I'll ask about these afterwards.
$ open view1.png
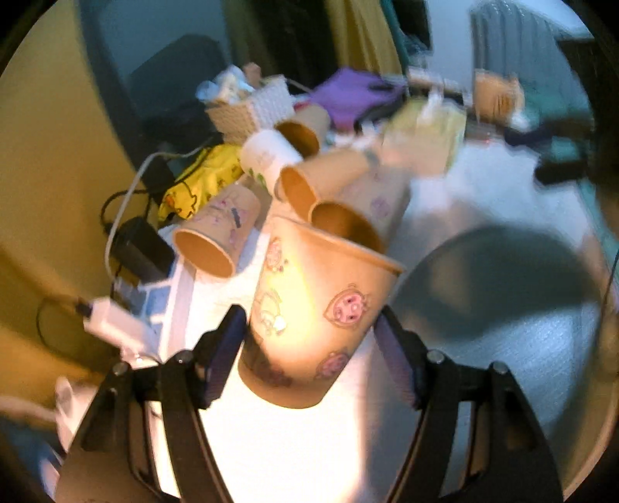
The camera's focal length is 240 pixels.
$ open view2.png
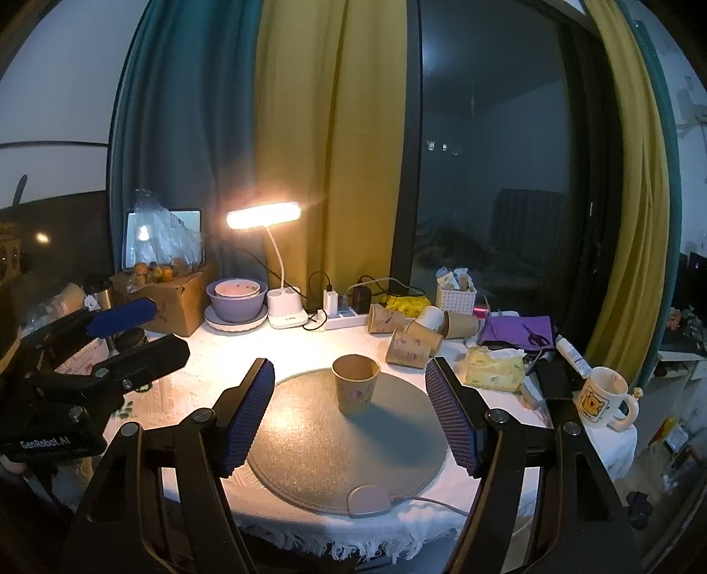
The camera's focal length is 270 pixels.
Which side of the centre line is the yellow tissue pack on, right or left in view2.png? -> right
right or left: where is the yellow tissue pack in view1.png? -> left
